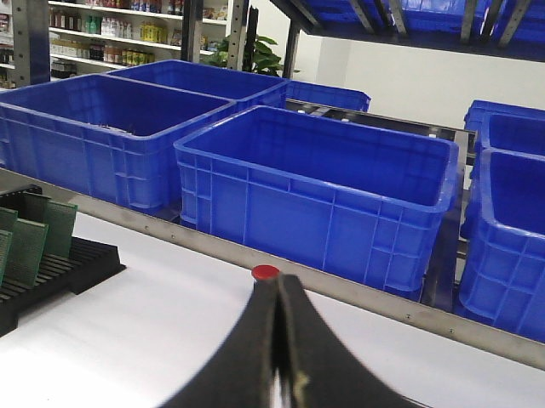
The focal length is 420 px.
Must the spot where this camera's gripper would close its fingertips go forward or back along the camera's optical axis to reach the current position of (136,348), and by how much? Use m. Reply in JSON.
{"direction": "forward", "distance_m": 0.371}

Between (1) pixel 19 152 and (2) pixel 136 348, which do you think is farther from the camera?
(1) pixel 19 152

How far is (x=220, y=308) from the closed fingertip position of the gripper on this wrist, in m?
0.486

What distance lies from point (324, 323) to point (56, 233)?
60.2 centimetres

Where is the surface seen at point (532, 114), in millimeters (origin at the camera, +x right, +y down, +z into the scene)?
(937, -286, 1509)

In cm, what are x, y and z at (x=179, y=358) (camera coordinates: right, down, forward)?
(-10.3, 18.7, 48.1)

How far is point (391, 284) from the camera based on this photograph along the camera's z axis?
1.996 feet

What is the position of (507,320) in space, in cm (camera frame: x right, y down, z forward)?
(31.4, 16.6, 55.8)

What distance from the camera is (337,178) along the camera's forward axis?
35.56 inches

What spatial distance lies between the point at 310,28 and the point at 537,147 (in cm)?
165.2

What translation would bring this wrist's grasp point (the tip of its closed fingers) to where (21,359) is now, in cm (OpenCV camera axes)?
(-26.6, 14.3, 33.2)

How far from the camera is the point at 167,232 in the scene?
746 millimetres

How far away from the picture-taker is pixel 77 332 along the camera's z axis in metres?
0.498

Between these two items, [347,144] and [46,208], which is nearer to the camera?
[46,208]

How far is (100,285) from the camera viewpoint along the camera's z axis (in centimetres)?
59.8

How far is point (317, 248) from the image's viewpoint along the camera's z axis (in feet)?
2.098

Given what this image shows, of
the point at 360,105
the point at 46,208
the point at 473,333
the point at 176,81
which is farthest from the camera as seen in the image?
the point at 360,105

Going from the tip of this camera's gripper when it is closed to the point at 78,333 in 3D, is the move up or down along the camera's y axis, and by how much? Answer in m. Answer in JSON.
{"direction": "down", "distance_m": 0.132}

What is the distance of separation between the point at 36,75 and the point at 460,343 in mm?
1020

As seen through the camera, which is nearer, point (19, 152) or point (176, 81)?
point (19, 152)

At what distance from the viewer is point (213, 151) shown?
2.593 feet

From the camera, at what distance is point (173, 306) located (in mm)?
573

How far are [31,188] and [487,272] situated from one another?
669 mm

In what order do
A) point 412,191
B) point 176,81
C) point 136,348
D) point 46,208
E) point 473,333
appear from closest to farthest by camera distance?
point 136,348, point 473,333, point 46,208, point 412,191, point 176,81

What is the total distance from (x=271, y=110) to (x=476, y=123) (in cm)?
108.6

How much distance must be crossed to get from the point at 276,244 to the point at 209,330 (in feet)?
0.610

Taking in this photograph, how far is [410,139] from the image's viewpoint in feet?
2.682
